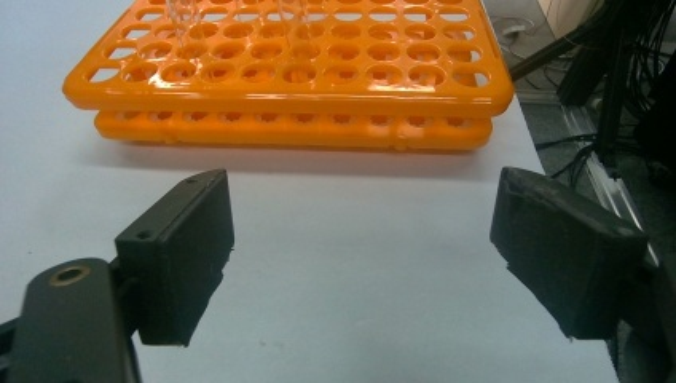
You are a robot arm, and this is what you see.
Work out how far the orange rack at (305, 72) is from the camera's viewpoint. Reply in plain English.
Looking through the camera, the orange rack at (305, 72) is about 19.1 centimetres away.
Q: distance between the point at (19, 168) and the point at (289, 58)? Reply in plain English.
The estimated distance from the point at (289, 58) to the point at (19, 168) is 18.4 centimetres.
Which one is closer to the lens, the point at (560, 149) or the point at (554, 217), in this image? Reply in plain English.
Comparing the point at (560, 149) with the point at (554, 217), the nearer to the camera is the point at (554, 217).
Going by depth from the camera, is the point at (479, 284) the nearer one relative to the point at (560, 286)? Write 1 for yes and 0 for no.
0
